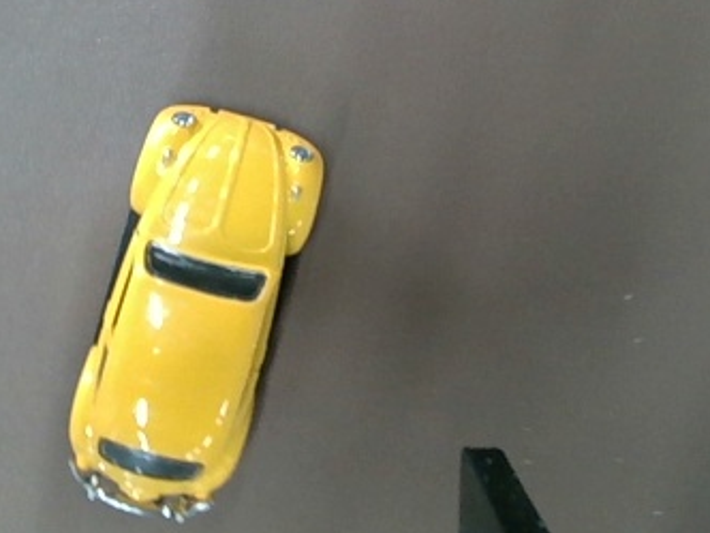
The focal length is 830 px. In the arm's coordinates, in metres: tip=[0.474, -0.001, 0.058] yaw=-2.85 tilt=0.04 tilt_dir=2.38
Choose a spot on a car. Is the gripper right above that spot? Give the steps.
Car: pixel (197, 313)
Going straight down, the gripper lands at: (226, 392)
Error right in the image ≈ -0.007 m
Error up in the image ≈ 0.020 m
Image right, in the arm's axes = (cos(yaw), sin(yaw)) = (cos(-2.85), sin(-2.85)) = (-0.958, -0.287)
Image up, in the arm's axes = (-sin(yaw), cos(yaw)) = (0.287, -0.958)
Move = error right * image right + error up * image up = -0.007 * (-0.958, -0.287) + 0.020 * (0.287, -0.958) = (0.012, -0.017) m
Target = tip + move = (0.474, -0.001) + (0.012, -0.017) = (0.486, -0.018) m
Distance to move = sqrt(0.012^2 + (-0.017)^2) = 0.021 m
Lined up (within 0.02 m)? 0.021 >= 0.02, so no
